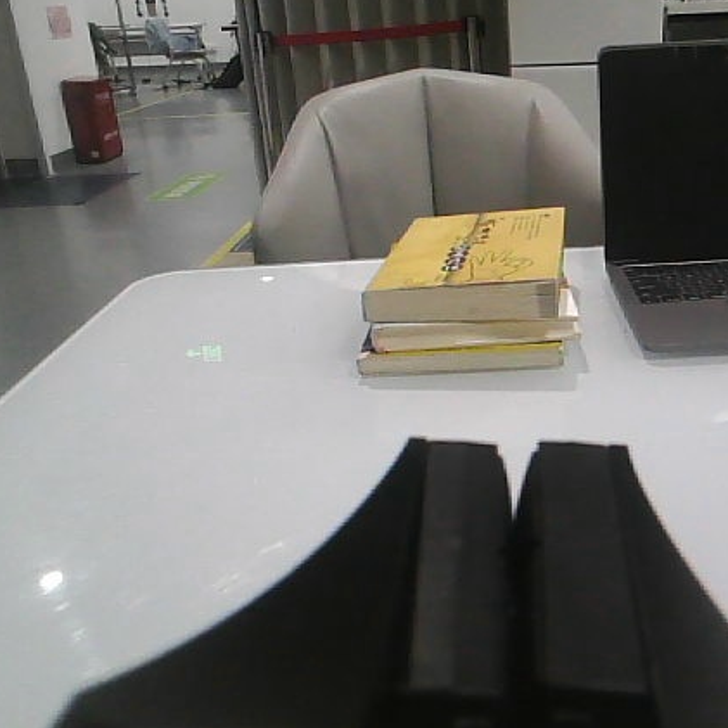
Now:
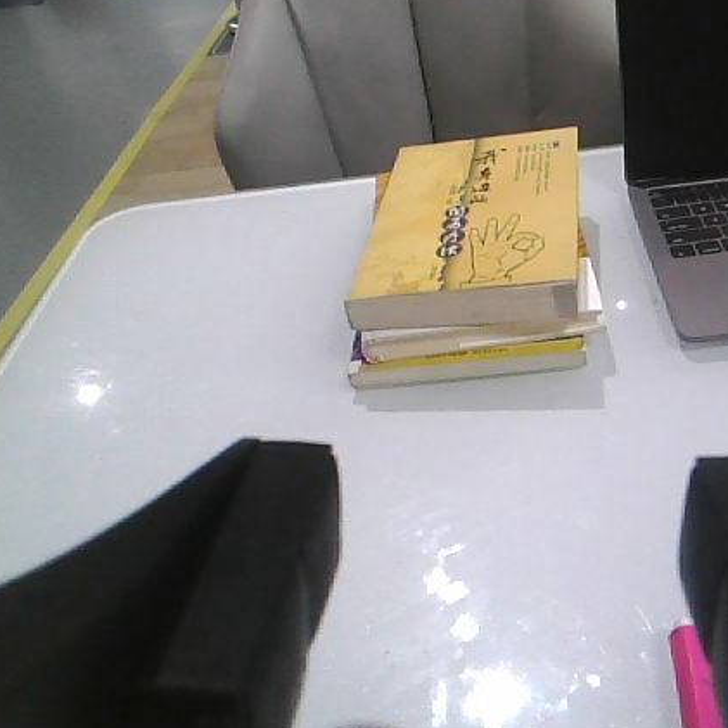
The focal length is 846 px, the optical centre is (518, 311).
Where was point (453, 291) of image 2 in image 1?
[454, 286]
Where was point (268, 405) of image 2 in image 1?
[284, 384]
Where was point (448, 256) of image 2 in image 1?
[451, 270]
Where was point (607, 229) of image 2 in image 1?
[587, 292]
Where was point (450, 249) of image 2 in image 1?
[453, 267]
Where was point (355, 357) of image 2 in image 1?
[365, 349]
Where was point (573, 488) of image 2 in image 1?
[546, 434]
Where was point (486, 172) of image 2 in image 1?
[487, 229]
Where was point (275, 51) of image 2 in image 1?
[312, 173]
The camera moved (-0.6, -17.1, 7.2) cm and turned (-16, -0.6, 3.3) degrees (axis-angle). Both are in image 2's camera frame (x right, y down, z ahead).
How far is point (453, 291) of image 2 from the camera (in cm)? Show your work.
Same point in image 1: (454, 286)
Lens distortion: small
With the camera's turn undone = (454, 286) rotated by (16, 0.6, -3.3) degrees = (452, 45)
Disparity in y = 45 - 291 = -246 px
Pixels from centre = 45 - 311 = -266 px
Depth = (focal length * move down - pixels from centre * move ahead) / disparity = (846 * (-17.1) - (-266) * 7.2) / (-246) = (-14466.6 - (-1915.2)) / (-246) = -12551.4 / (-246) = 51.0 cm
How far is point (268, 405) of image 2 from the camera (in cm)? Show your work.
Same point in image 1: (284, 384)
Lens distortion: small
With the camera's turn undone = (284, 384) rotated by (16, 0.6, -3.3) degrees = (288, 159)
Disparity in y = 159 - 405 = -246 px
Pixels from centre = 159 - 311 = -152 px
Depth = (focal length * move down - pixels from centre * move ahead) / disparity = (846 * (-17.1) - (-152) * 7.2) / (-246) = (-14466.6 - (-1094.4)) / (-246) = -13372.2 / (-246) = 54.4 cm
